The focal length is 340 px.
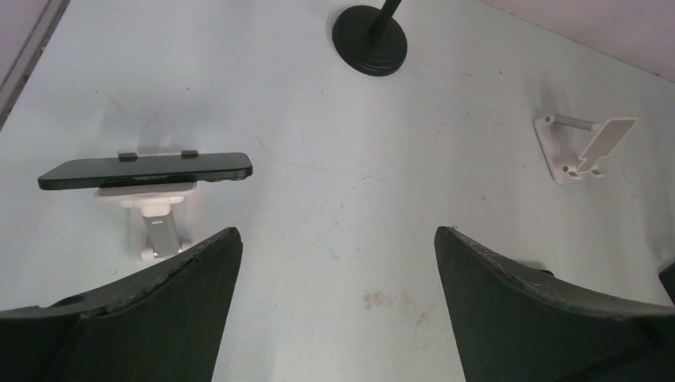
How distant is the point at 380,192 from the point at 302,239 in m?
0.116

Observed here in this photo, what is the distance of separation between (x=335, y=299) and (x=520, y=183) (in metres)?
0.332

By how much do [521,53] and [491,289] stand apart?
644 millimetres

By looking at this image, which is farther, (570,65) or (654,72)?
(654,72)

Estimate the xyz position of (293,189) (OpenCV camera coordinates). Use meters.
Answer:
(-0.054, -0.003, 0.395)

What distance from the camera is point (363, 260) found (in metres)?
0.396

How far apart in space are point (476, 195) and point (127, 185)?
1.356 feet

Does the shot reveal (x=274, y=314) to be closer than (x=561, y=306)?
No

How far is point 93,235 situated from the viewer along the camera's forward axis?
0.319 meters

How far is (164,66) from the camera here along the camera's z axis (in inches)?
15.36

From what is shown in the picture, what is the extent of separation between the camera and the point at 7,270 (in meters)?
0.292

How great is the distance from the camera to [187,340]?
0.098 m

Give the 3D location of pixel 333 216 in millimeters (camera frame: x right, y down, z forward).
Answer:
(-8, 29, 400)

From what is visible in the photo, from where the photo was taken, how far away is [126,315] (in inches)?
2.79

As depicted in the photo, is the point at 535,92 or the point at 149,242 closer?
the point at 149,242

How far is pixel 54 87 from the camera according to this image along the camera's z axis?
0.348 meters

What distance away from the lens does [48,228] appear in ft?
1.017

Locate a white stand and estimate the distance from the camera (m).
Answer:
(155, 231), 0.282 m
